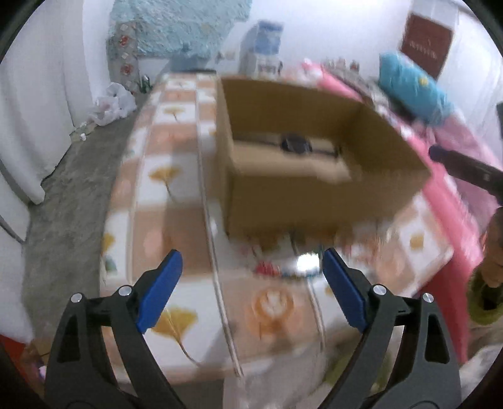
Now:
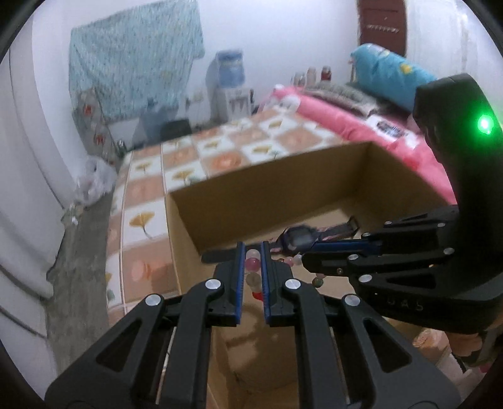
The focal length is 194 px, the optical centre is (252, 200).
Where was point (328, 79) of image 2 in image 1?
[356, 72]
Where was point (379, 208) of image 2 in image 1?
[362, 151]
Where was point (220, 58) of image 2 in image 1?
[261, 26]
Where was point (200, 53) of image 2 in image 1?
[245, 16]
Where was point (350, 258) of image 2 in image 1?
moved
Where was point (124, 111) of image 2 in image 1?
[157, 49]
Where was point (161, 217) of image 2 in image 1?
[191, 112]
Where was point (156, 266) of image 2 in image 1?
[180, 137]
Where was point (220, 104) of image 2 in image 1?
[249, 66]
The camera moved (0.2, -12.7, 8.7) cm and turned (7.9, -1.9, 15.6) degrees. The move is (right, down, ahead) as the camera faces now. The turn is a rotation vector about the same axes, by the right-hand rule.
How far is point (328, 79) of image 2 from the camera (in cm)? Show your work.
Same point in image 1: (356, 72)
Lens distortion: too large to triangulate
Depth by eye ≈ 114.0 cm
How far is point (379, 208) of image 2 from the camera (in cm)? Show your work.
Same point in image 1: (362, 151)
Lens distortion: too large to triangulate
Depth by eye ≈ 27.1 cm
